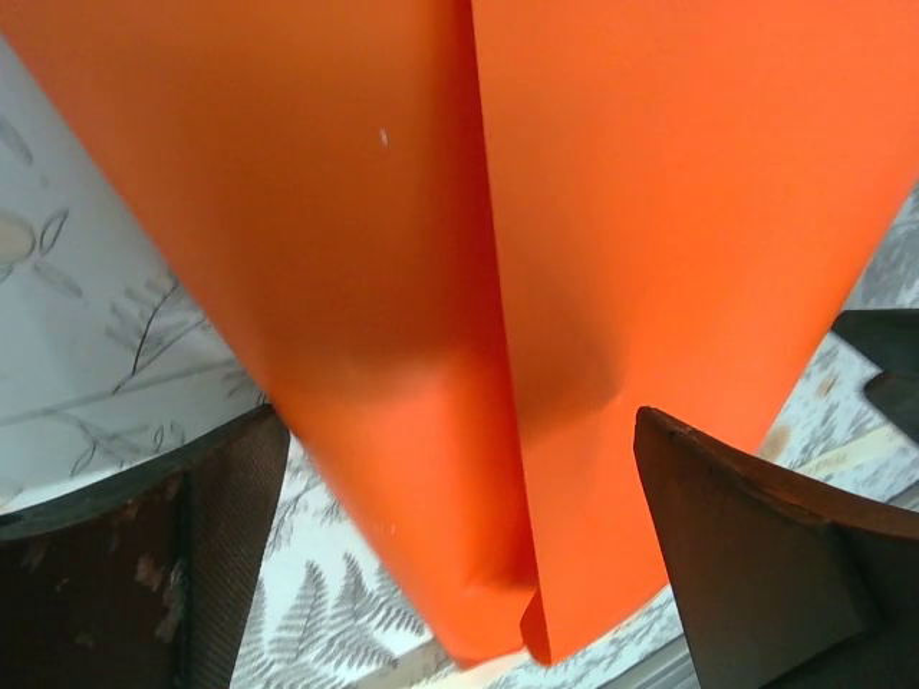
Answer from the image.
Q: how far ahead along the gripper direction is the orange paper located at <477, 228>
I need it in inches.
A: 0.8 in
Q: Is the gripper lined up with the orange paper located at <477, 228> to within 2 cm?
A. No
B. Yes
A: A
